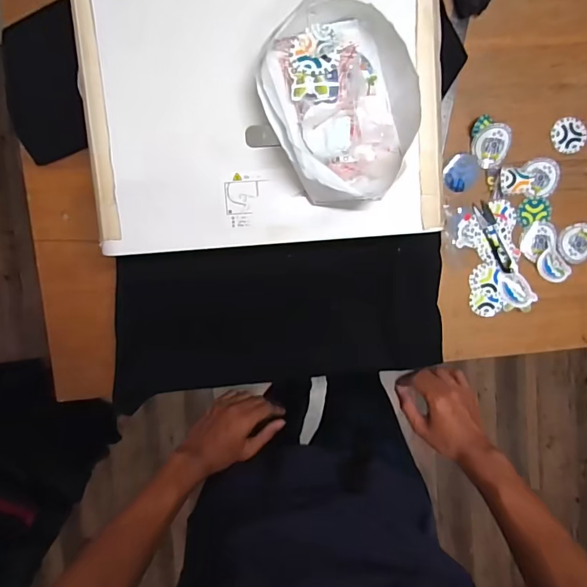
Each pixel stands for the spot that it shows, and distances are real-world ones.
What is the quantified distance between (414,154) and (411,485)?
0.431m

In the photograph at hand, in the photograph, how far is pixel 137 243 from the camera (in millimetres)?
487

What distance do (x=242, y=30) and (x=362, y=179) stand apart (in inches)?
8.19

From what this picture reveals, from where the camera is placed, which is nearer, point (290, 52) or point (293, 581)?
point (293, 581)

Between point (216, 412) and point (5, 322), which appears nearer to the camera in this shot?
point (216, 412)

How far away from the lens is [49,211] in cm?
62.7

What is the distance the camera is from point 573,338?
0.695 meters

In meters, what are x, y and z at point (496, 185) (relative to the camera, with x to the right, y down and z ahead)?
(0.311, -0.165, 0.654)

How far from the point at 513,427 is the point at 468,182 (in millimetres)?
1188

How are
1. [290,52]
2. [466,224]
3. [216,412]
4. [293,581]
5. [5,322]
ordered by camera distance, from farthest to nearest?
[5,322] → [466,224] → [216,412] → [290,52] → [293,581]

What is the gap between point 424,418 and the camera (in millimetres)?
594

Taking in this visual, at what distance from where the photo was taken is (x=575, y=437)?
1.535m

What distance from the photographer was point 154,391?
681 mm

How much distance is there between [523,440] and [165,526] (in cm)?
143.9

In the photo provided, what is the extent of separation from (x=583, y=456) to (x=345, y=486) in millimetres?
1499

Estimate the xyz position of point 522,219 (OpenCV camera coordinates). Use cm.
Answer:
(35.8, -11.5, 66.8)

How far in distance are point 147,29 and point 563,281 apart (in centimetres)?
67.5

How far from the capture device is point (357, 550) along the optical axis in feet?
1.314

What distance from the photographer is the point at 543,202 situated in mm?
666

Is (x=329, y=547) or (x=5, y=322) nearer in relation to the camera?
(x=329, y=547)

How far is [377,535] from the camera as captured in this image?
42.2 cm

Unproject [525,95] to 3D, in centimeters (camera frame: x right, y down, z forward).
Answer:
(35.2, -30.1, 64.9)

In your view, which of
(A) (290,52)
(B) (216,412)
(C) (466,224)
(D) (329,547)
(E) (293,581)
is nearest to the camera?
(E) (293,581)
